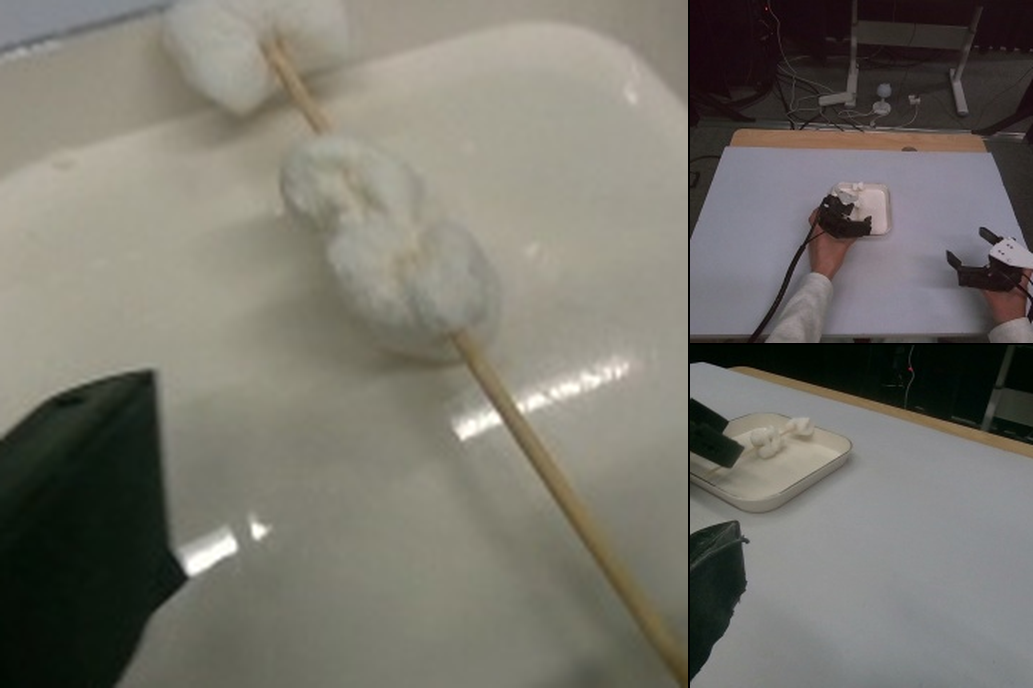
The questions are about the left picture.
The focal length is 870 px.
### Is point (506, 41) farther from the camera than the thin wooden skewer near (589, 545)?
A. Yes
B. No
A

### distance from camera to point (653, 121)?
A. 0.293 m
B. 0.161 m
B

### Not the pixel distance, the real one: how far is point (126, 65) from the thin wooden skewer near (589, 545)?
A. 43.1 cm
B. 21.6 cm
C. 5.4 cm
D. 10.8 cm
D

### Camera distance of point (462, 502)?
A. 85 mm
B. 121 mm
B

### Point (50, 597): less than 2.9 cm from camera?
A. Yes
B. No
B

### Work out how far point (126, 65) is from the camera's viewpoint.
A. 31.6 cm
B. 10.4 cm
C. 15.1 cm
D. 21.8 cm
C

